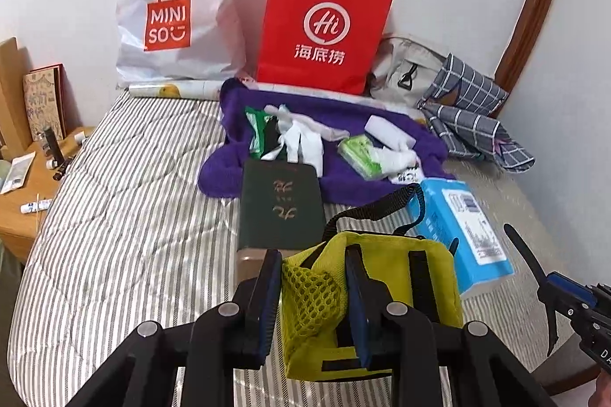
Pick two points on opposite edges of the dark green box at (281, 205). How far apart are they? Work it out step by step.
Real span ≈ 7.8 cm
Edges: (238, 204), (323, 206)
Span in pixels = √((323 - 238)² + (206 - 204)²) = 85 px
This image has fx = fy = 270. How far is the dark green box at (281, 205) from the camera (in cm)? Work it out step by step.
Distance from the camera = focal length × real span / span in pixels = 270 × 7.8 / 85 = 24.8 cm
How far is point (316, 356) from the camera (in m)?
0.092
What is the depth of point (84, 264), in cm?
20.3
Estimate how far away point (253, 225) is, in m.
0.222
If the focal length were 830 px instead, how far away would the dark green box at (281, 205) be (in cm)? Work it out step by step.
Distance from the camera = focal length × real span / span in pixels = 830 × 7.8 / 85 = 76.2 cm
